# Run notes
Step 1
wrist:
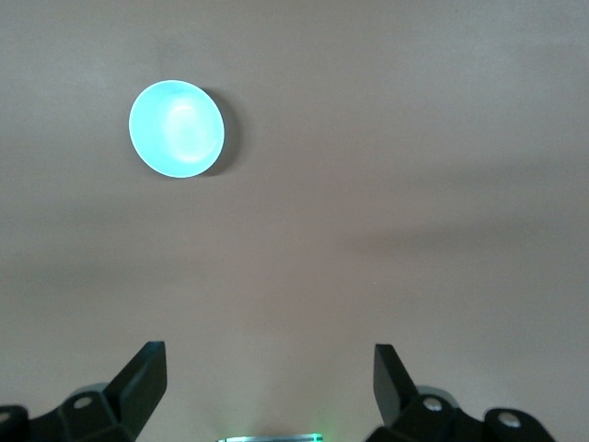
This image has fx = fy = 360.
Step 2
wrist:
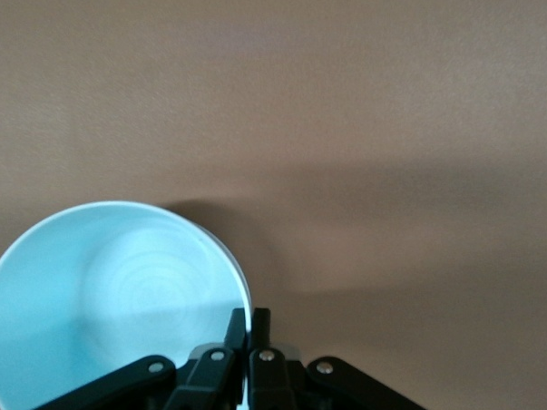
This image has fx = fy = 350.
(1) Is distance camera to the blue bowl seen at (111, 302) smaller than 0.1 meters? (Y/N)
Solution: N.
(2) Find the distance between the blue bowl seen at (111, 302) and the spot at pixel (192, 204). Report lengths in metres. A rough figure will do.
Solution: They're about 0.07 meters apart.
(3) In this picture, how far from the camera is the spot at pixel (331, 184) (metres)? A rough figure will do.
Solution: I'd say 0.17 meters.
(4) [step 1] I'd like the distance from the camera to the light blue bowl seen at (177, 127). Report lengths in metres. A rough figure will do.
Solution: Looks like 0.48 meters.
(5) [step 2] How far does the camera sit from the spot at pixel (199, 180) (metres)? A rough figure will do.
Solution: It's roughly 0.17 meters from the lens.
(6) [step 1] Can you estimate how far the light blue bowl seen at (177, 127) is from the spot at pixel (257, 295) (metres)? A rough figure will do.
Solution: 0.28 meters
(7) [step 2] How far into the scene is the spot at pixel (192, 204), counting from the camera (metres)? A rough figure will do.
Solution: The depth is 0.18 meters.
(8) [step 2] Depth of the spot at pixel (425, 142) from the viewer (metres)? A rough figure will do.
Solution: The camera is 0.17 meters from the spot at pixel (425, 142).
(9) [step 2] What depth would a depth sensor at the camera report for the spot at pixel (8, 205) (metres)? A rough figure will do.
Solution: I'd say 0.18 meters.
